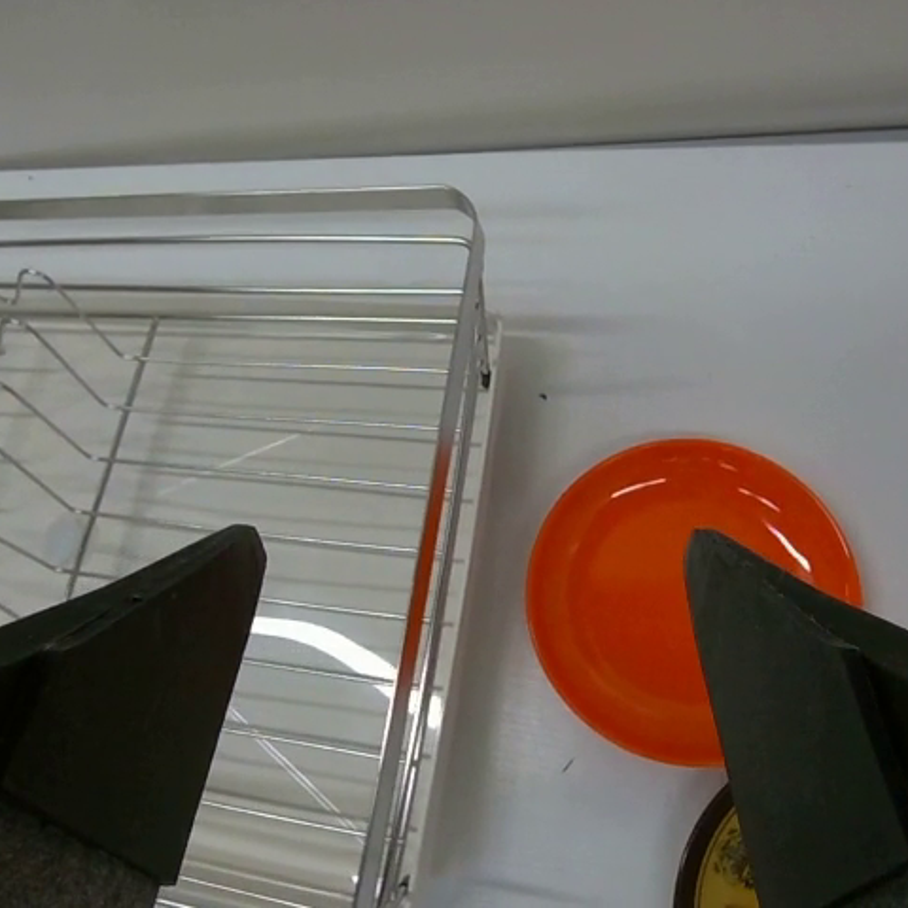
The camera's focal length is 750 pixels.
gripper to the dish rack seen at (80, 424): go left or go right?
left
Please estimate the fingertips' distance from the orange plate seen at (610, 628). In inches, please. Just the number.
8.8
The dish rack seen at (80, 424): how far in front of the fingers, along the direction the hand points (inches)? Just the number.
8.3
